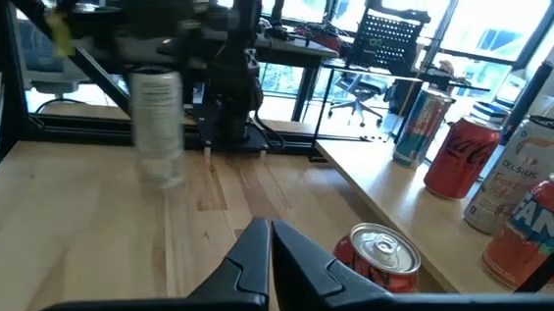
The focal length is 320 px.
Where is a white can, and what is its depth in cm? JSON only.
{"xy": [525, 166], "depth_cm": 38.1}
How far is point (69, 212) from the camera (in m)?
0.391
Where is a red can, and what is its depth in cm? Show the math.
Pixel: (470, 143)
Endpoints: (442, 195), (482, 120)
Span in pixels = sqrt((482 - 442)**2 + (195 - 120)**2) = 85 px
True span ~ 12.3 cm
Depth = focal length * true span / span in pixels = 320 * 12.3 / 85 = 46.3 cm
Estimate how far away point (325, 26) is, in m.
2.766
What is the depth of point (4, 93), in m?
0.468
